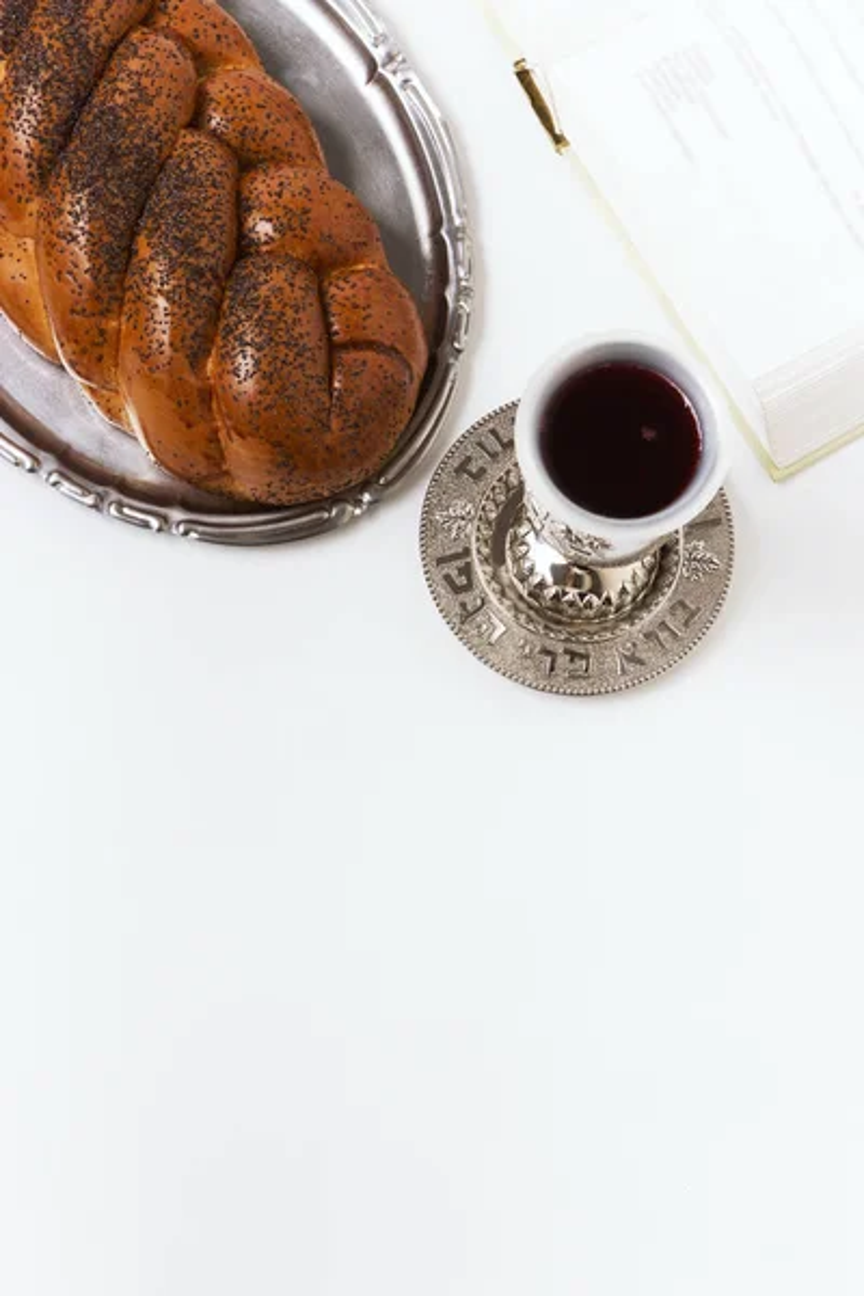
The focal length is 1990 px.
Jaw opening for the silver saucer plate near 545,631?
0.109 m
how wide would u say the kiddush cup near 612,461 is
0.065 m
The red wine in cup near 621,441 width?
0.053 m
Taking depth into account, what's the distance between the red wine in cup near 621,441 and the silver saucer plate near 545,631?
0.098 m
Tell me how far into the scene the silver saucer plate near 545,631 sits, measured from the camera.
0.719 m
